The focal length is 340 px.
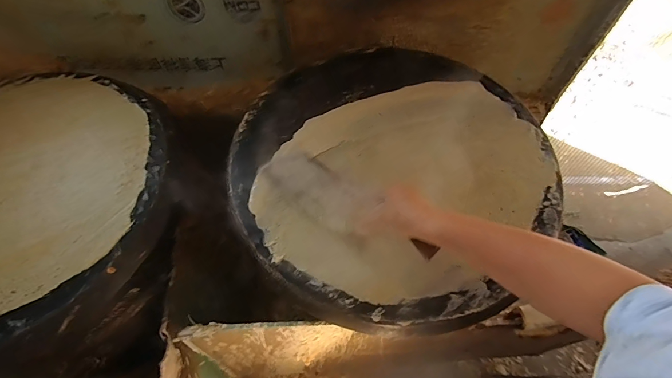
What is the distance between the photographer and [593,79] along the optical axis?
945 mm

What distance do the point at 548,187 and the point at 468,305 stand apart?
0.28 meters

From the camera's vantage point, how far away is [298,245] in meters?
0.57

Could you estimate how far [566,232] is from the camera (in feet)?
4.13

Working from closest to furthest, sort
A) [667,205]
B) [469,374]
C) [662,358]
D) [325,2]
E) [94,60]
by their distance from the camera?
[662,358], [325,2], [94,60], [469,374], [667,205]

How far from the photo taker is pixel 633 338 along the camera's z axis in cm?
27.2

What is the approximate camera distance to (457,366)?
3.690 feet

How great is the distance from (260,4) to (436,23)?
438mm

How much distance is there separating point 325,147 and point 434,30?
476 mm

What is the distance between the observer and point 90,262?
547mm

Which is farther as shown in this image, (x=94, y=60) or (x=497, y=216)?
(x=94, y=60)

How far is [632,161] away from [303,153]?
2.13 metres

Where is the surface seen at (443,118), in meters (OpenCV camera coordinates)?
(0.208, -0.136, 0.663)

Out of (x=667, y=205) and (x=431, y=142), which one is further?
(x=667, y=205)

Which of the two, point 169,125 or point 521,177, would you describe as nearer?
point 521,177

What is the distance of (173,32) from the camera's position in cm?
89.4

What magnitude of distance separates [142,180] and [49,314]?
0.25 m

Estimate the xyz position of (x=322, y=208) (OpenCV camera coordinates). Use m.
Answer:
(-0.021, 0.031, 0.545)

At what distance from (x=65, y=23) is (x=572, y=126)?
57.24 inches

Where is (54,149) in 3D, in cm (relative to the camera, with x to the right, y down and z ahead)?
(-54.9, -7.6, 66.6)

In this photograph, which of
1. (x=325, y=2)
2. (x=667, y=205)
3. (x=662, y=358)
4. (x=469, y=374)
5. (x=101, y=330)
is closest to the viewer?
(x=662, y=358)

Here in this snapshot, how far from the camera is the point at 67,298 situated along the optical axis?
0.52 m

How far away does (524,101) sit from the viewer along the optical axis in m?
1.06
